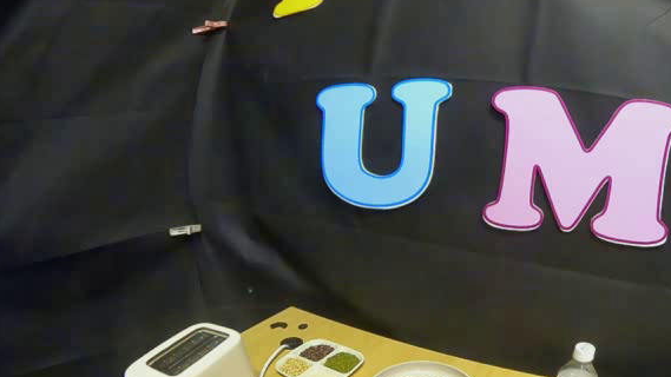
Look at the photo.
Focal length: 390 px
Do you think the small white divided tray located at 320,364 or the spot at pixel 366,21 is closer to the camera? Answer in a sentence.
Answer:
That would be the small white divided tray located at 320,364.
How far into the scene is the spot at pixel 462,304, counting from the camera? Answer in a sentence.
Answer:
It's roughly 75.2 cm from the lens.
I'm trying to figure out if the spot at pixel 626,57 or the spot at pixel 386,105 is closer to the camera. Which? Tell me briefly.
Answer:
Should be the spot at pixel 626,57.
distance camera the spot at pixel 442,319
Tell me briefly.
Answer:
Looks like 78.5 cm.
From the camera's point of view, which is nearer: the spot at pixel 592,75 or the spot at pixel 486,28? Answer in a sentence.
Answer:
The spot at pixel 592,75 is closer to the camera.
